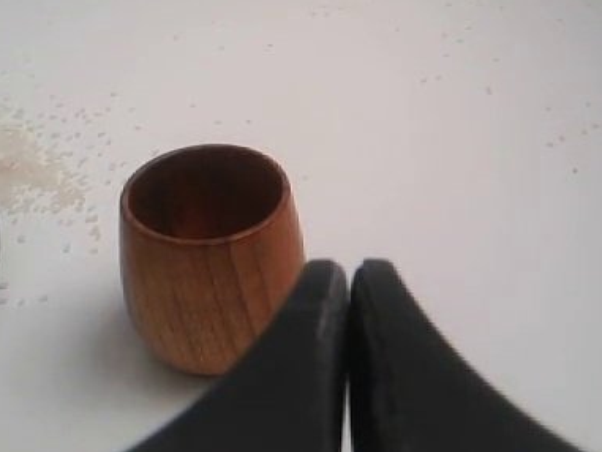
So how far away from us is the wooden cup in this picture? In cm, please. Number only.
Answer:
29.1
